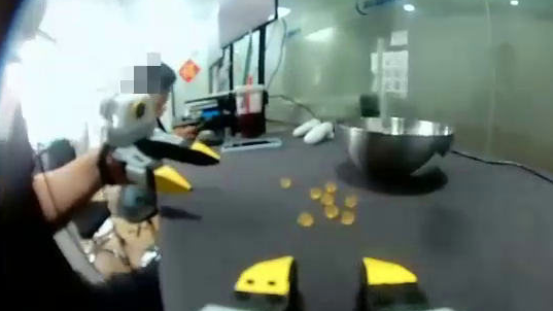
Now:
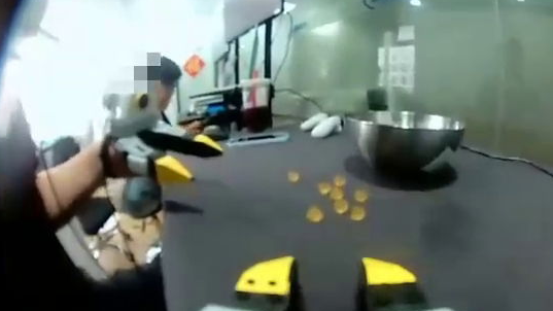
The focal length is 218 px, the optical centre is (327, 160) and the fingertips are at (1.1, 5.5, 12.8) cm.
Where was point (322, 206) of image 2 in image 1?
[312, 212]
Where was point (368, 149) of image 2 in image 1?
[358, 155]
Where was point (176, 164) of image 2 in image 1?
[175, 175]
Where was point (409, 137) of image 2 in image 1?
[399, 143]
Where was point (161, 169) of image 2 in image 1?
[160, 180]
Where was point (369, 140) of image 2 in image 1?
[359, 147]
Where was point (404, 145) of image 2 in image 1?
[394, 151]
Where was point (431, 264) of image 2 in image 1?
[428, 265]
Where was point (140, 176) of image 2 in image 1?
[137, 184]
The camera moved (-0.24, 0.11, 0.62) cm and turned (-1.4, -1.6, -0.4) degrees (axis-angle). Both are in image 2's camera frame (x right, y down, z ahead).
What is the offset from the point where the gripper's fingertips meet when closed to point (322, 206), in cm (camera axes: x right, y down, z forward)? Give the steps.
In image 1: (312, 212)
Lens distortion: small
Corrected for the turn = (312, 212) rotated by (1.4, 1.6, 0.4) degrees = (318, 206)
Parallax in x = 318 − 322 = -4 px, too small to triangulate
Depth by eye ≈ 25.0 cm
Right of the camera = (x − centre x) × depth / focal length = (322 − 327) × 25.0 / 218 = -0.6 cm
Down from the camera = (y − centre y) × depth / focal length = (206 − 160) × 25.0 / 218 = 5.3 cm
Offset = (right, down, depth) − fingertips = (-0.6, 5.3, 25.0) − (1.1, 5.5, 12.8) = (-1.7, -0.2, 12.2) cm
Between the fingers? no
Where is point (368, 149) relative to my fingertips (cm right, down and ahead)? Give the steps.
In image 1: (358, 155)
Lens distortion: small
Corrected for the turn = (358, 155) rotated by (1.4, 1.6, 0.4) degrees = (364, 150)
Parallax in x = 364 − 368 = -4 px, too small to triangulate
Depth by eye ≈ 29.7 cm
Right of the camera = (x − centre x) × depth / focal length = (368 − 327) × 29.7 / 218 = 5.6 cm
Down from the camera = (y − centre y) × depth / focal length = (149 − 160) × 29.7 / 218 = -1.5 cm
Offset = (right, down, depth) − fingertips = (5.6, -1.5, 29.7) − (1.1, 5.5, 12.8) = (4.5, -7.0, 16.9) cm
Between the fingers? no
